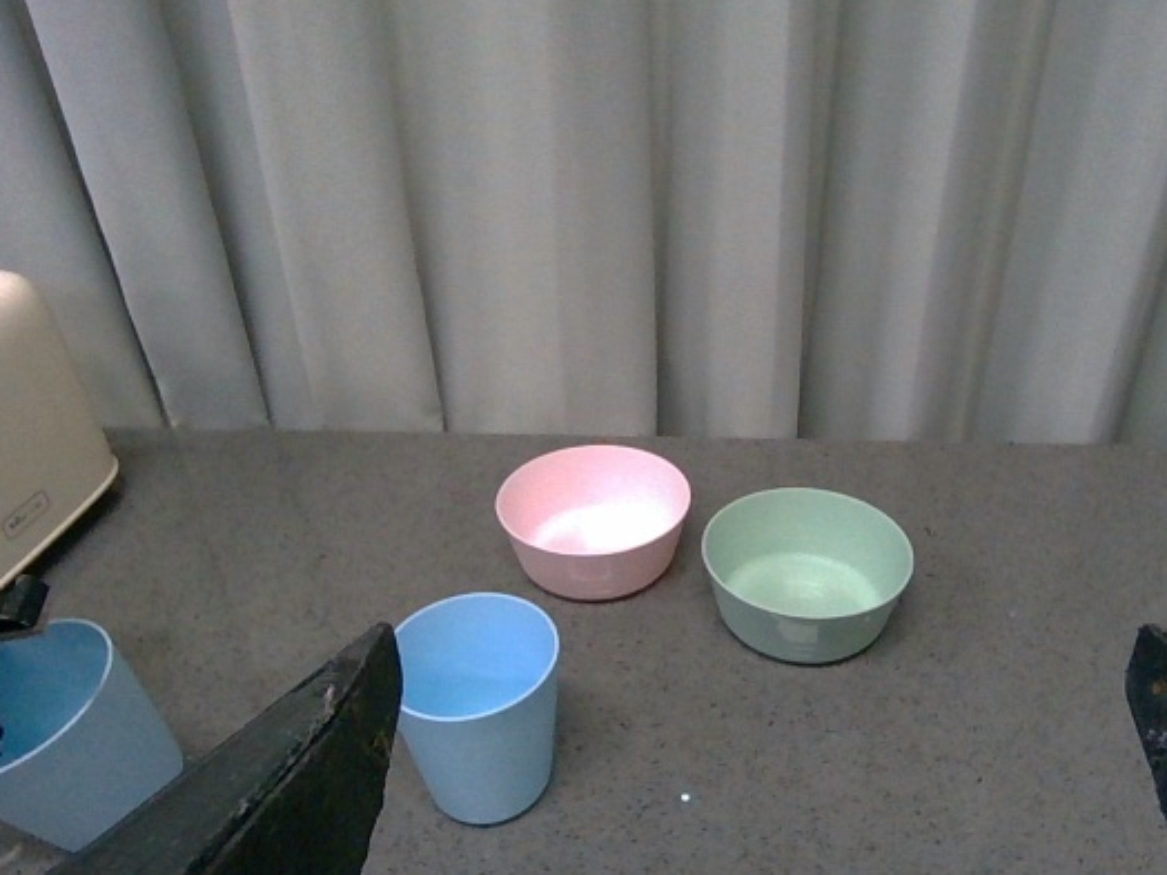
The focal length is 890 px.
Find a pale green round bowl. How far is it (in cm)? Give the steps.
Location: (809, 566)
Endpoints: (711, 575), (909, 575)
Size in pixels = 909 - 711 = 198 px
True size ~ 11.4 cm
Depth = focal length * true size / size in pixels = 890 * 11.4 / 198 = 51.2 cm
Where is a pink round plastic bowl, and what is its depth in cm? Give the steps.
Location: (591, 515)
Endpoints: (502, 523), (682, 523)
Size in pixels = 682 - 502 = 180 px
True size ~ 11.3 cm
Depth = focal length * true size / size in pixels = 890 * 11.3 / 180 = 55.9 cm
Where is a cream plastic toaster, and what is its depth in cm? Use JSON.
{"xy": [36, 459], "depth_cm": 55.0}
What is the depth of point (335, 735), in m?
0.082
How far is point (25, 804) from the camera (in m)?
0.355
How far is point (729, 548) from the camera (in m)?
0.537
